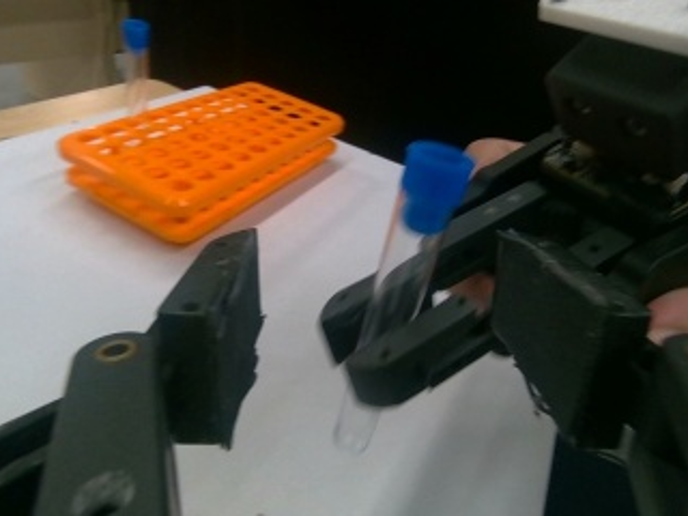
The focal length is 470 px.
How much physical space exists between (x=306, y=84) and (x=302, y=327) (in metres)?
1.046

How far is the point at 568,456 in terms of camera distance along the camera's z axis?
262 millimetres

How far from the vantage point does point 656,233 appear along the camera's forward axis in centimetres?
14.0

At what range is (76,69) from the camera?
5.250 ft

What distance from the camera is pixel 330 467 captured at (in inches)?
9.16

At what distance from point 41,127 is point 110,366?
0.523 meters

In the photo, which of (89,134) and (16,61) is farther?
(16,61)

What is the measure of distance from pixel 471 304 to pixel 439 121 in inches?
38.21

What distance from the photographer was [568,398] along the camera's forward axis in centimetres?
7.7

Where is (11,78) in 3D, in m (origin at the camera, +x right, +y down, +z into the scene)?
(-1.326, -0.717, 1.808)

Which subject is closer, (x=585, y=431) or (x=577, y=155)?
(x=585, y=431)

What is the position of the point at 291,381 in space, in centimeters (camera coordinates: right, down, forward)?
(-3.1, 7.1, 26.9)

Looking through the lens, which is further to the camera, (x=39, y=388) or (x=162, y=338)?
(x=39, y=388)

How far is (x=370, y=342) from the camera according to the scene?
0.132 metres

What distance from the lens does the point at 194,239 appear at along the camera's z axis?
0.339 meters

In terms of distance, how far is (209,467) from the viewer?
22.0cm

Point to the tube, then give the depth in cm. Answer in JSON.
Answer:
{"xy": [392, 291], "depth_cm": 12.6}

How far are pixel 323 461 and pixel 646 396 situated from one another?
19.3cm
